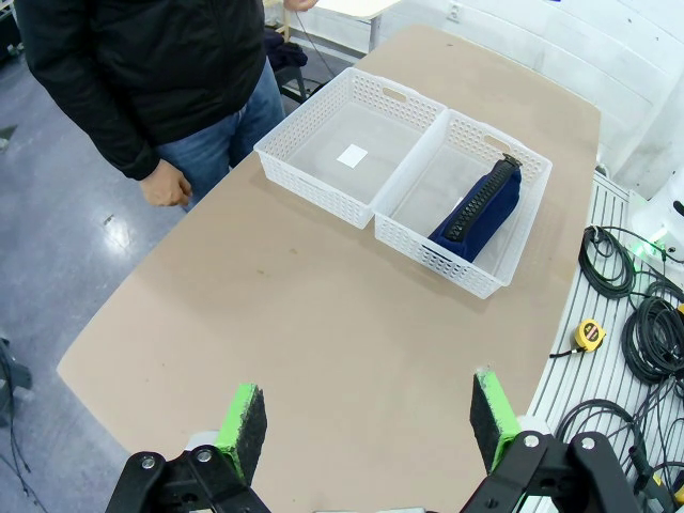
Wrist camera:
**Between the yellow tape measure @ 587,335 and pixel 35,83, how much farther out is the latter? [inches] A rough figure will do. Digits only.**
65

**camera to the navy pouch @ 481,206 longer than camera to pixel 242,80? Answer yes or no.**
no

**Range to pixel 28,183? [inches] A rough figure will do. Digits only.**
68

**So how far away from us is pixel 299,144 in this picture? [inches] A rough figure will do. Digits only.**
26

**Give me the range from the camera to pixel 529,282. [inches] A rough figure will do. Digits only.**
22

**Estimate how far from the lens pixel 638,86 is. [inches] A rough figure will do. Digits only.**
51

